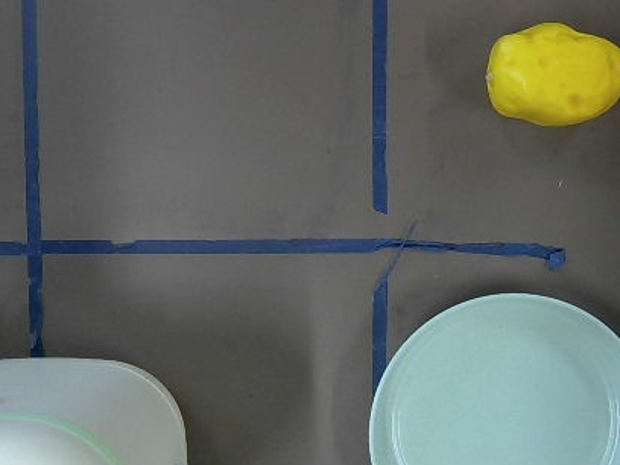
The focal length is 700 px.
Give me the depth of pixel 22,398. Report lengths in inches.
15.6in.
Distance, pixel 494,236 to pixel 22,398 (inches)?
12.4in.
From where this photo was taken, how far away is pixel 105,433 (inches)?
15.1in.
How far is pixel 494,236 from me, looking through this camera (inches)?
19.4in.
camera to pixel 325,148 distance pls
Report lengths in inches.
19.4in.
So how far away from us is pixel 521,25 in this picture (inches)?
18.8in.
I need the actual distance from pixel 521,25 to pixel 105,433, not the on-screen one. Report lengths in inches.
14.6in.
